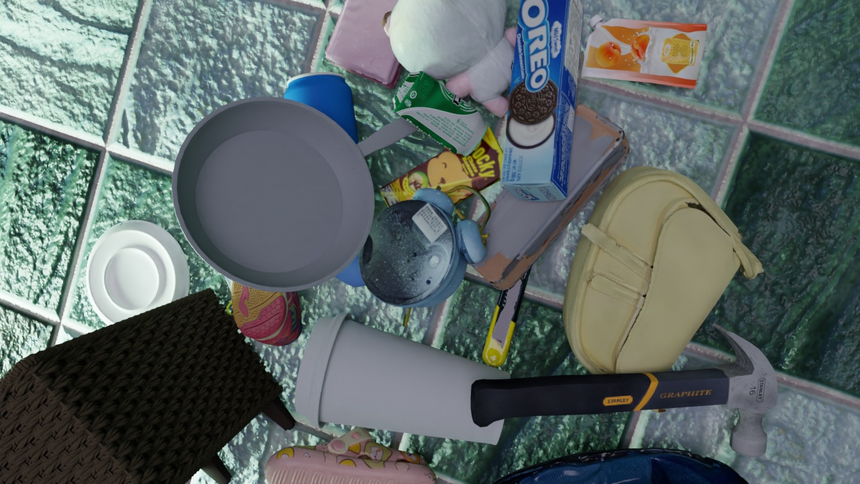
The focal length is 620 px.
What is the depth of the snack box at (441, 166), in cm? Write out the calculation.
Edges: (387, 205), (499, 145)
Actual size across the line of sight ≈ 14.9 cm
Size in pixels = √((499 − 387)² + (205 − 145)²) = 127 px
Distance from the camera = focal length × actual size / size in pixels = 620 × 14.9 / 127 = 72.7 cm
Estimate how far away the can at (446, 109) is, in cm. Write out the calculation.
Edges: (400, 85), (480, 141)
Actual size across the line of sight ≈ 10.6 cm
Size in pixels = √((480 − 400)² + (141 − 85)²) = 98 px
Distance from the camera = focal length × actual size / size in pixels = 620 × 10.6 / 98 = 67.1 cm
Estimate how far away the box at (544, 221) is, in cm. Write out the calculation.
Edges: (611, 121), (477, 273)
Actual size across the line of sight ≈ 22.3 cm
Size in pixels = √((611 − 477)² + (273 − 121)²) = 203 px
Distance from the camera = focal length × actual size / size in pixels = 620 × 22.3 / 203 = 68.1 cm
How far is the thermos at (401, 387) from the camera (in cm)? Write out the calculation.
Edges: (303, 352), (509, 377)
Actual size across the line of sight ≈ 23.4 cm
Size in pixels = √((509 − 303)² + (377 − 352)²) = 208 px
Distance from the camera = focal length × actual size / size in pixels = 620 × 23.4 / 208 = 69.8 cm
